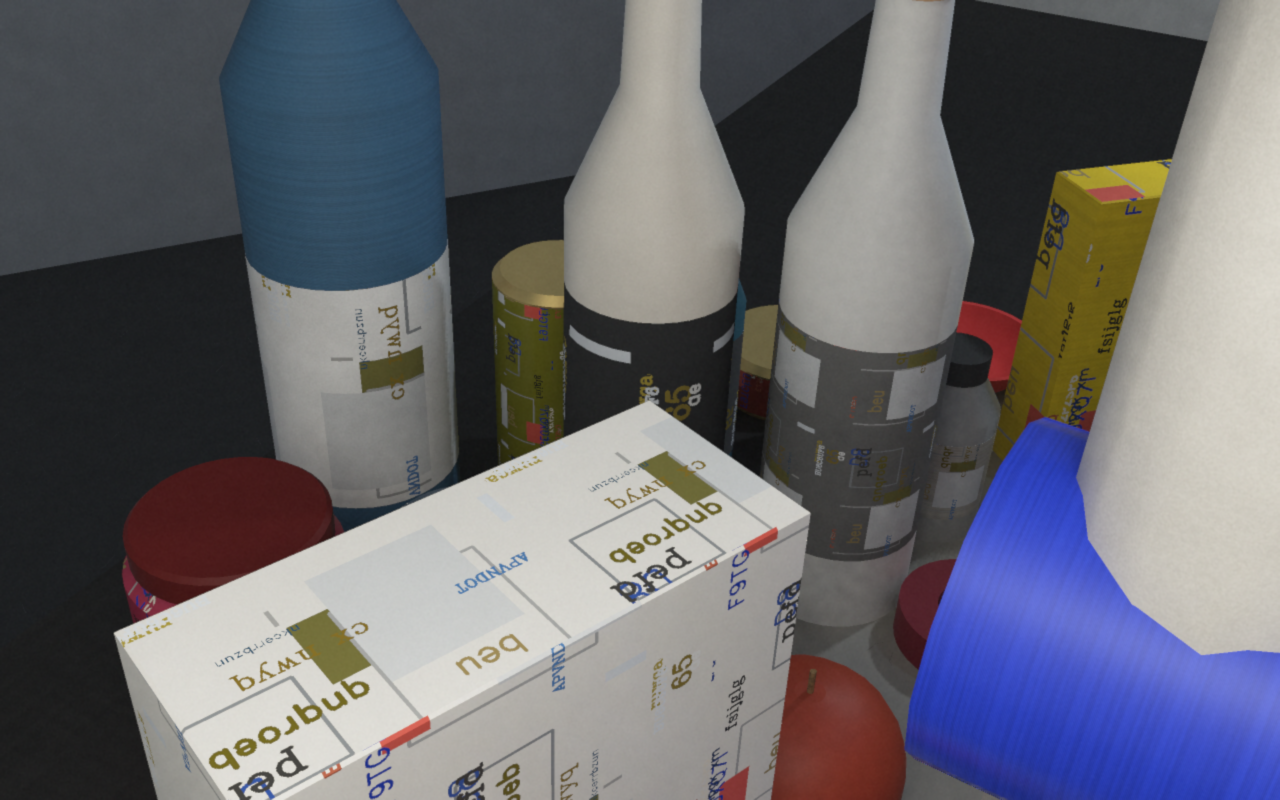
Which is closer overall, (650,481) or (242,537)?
(650,481)

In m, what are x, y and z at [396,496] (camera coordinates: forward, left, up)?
(0.599, 0.114, -0.045)

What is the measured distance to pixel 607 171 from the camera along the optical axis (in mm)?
510

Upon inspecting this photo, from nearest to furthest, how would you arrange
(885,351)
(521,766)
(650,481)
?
1. (521,766)
2. (650,481)
3. (885,351)

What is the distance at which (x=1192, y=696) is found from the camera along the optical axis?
263 millimetres

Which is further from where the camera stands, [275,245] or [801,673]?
[275,245]

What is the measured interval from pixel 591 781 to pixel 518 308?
1.054ft

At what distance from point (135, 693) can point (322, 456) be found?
294mm

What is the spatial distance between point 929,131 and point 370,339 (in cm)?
24.6

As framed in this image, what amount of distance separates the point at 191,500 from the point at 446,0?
248.8 centimetres

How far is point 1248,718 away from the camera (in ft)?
0.847

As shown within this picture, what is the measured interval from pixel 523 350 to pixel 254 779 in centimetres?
37.9

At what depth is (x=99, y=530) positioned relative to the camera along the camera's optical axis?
200.0cm

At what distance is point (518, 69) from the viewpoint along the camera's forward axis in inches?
116.70

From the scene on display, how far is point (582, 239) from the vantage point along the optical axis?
1.715 ft

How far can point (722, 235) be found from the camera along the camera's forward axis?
20.43 inches

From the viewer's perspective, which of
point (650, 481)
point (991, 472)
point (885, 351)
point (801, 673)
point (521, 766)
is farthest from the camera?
point (991, 472)

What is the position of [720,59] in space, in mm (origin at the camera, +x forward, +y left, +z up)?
(3206, -201, 851)

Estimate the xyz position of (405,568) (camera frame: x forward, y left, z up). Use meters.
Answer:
(0.308, 0.056, -0.041)

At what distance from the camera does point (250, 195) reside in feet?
1.713

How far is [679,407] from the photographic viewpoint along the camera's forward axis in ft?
1.821

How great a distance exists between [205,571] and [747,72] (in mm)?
2970
